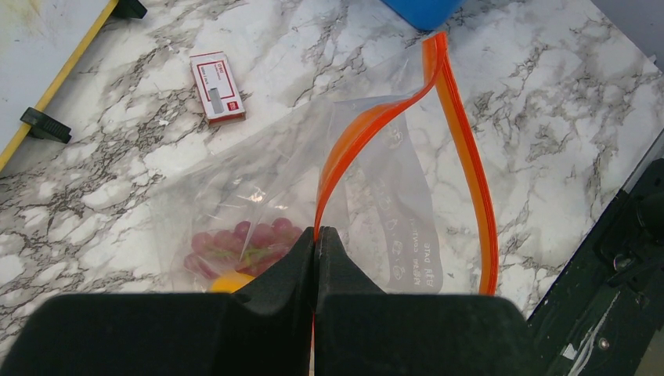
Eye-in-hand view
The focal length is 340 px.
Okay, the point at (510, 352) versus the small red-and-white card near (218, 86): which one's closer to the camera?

point at (510, 352)

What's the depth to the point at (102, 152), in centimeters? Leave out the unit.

30.8

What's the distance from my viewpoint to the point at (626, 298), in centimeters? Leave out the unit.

39.1

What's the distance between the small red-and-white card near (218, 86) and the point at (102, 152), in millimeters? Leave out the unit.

123

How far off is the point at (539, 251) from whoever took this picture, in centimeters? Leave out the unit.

38.6

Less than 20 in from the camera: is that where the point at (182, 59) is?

yes

